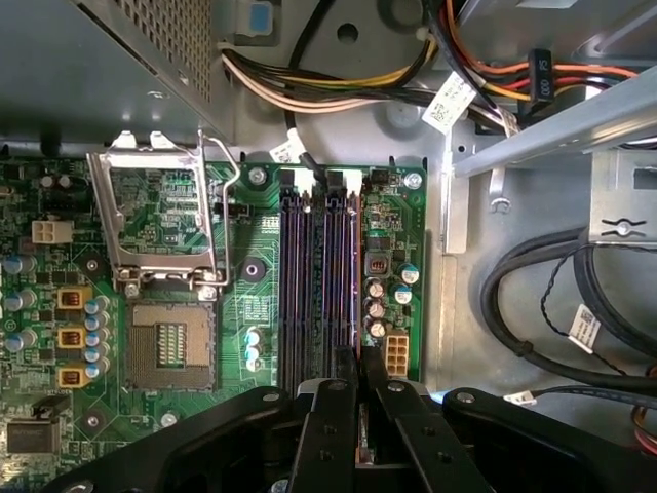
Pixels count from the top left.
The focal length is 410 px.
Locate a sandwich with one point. not in this picture
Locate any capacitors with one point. 379,309
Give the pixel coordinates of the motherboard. 236,354
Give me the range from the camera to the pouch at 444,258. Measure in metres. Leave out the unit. no pouch visible
